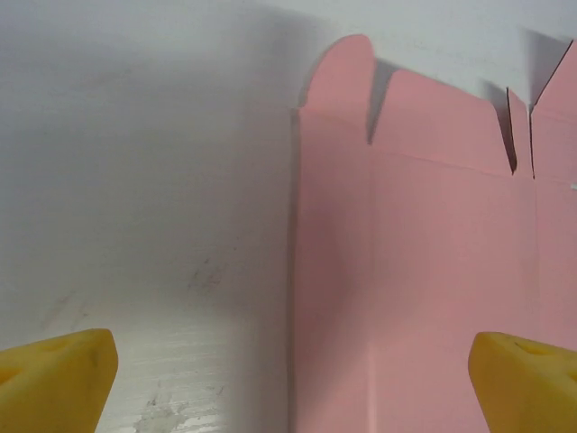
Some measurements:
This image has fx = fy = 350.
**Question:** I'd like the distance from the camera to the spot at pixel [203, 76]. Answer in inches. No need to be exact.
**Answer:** The camera is 5 in from the spot at pixel [203, 76].

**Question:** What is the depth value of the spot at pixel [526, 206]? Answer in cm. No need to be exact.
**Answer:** It's 20 cm away.

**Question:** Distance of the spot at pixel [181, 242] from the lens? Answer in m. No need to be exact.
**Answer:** It's roughly 0.13 m from the lens.

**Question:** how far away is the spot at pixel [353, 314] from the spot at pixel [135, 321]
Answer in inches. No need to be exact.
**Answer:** ~3 in

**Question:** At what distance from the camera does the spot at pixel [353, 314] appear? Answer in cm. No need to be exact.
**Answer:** The depth is 15 cm.

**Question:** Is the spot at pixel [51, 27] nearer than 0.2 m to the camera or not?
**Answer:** Yes

